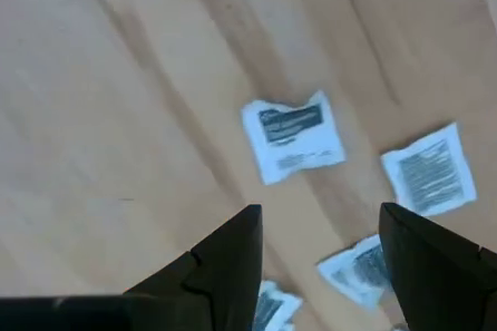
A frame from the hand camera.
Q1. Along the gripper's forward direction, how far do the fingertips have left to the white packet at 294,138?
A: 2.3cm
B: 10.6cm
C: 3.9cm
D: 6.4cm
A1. B

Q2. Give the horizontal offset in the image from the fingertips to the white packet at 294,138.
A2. 0.5cm to the left

